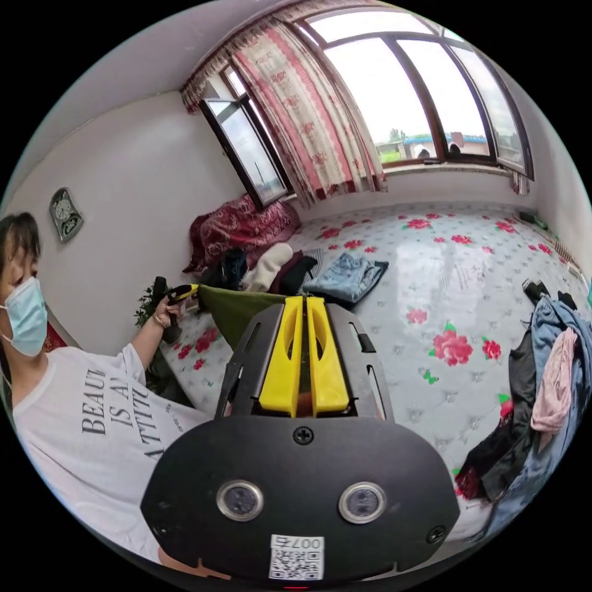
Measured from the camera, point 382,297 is 27 inches away.
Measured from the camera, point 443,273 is 25 inches away.
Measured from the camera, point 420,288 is 25 inches away.
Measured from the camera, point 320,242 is 54 inches away.
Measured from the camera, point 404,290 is 26 inches away.
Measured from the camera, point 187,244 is 58 inches away.
